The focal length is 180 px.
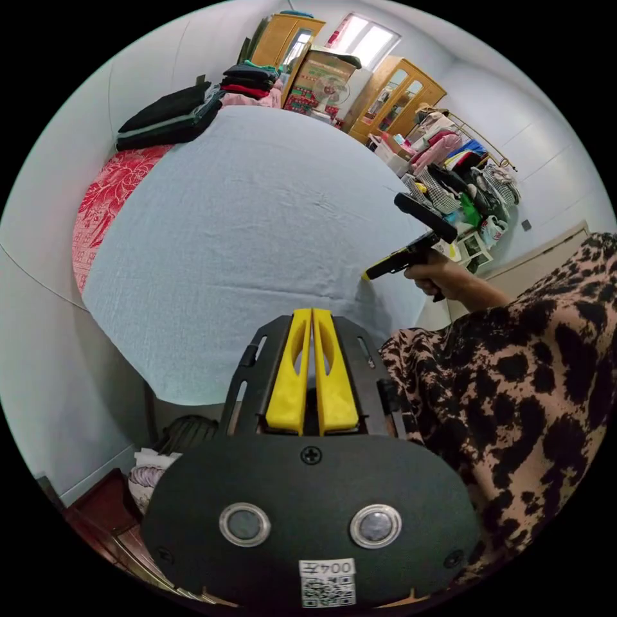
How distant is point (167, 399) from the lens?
0.186 m

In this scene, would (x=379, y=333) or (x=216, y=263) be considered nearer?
(x=216, y=263)

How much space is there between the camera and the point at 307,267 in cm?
32.4

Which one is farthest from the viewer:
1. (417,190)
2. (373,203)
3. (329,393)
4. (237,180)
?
(417,190)

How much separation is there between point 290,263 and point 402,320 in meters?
0.273

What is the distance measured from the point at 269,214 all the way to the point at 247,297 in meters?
0.177

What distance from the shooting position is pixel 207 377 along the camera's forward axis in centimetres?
21.7

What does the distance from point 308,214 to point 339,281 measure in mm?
162

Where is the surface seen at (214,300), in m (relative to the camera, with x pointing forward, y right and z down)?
(0.247, -0.144, -0.020)

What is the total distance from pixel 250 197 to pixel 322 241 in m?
0.176

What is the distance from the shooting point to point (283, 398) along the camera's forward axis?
2.68 inches

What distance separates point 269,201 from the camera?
327 mm

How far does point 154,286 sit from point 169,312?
0.049 m

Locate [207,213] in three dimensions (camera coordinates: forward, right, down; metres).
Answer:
(0.270, -0.191, -0.184)

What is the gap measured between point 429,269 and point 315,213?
0.259 m

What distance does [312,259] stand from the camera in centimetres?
33.2

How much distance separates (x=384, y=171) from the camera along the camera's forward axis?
0.603m

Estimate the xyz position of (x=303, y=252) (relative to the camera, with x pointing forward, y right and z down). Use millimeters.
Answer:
(326, -16, -114)

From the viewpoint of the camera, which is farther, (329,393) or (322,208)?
(322,208)

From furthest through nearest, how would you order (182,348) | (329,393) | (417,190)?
(417,190), (182,348), (329,393)

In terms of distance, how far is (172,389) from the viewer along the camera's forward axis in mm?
194

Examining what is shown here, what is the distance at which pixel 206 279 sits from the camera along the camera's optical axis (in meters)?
0.246

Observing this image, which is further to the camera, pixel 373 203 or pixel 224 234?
pixel 373 203
